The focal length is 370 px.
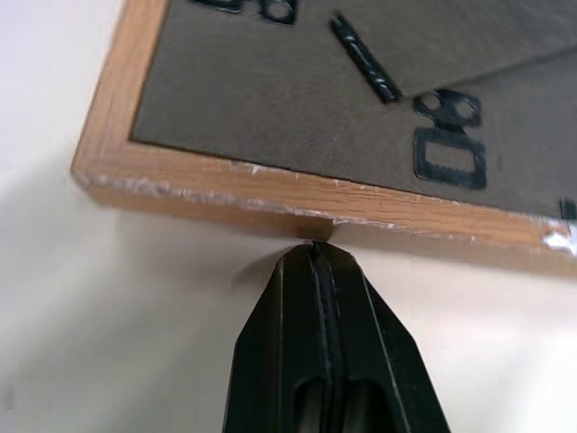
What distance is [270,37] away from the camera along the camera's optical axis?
0.091 m

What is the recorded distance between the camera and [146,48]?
8.0 centimetres

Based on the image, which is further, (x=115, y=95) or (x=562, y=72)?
(x=562, y=72)

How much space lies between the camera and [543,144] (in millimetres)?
103

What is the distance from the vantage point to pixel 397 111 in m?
0.095

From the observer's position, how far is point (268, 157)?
82 millimetres

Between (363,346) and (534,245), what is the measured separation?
0.187 feet

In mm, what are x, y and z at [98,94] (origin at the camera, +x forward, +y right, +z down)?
(75, -39, -25)

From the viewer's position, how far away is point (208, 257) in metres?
0.098

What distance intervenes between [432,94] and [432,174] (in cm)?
2.4

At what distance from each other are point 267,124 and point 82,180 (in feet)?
0.132

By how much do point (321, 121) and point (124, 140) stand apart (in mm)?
44

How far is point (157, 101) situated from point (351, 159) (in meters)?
0.046

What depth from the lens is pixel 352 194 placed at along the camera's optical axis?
3.29 inches

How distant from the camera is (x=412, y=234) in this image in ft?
0.285

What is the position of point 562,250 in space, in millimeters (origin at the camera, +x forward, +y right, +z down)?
(89, 67, 8)

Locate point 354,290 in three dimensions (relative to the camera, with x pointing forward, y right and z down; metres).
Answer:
(0.071, 0.013, 0.014)

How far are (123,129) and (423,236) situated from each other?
0.232ft

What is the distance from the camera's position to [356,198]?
84mm
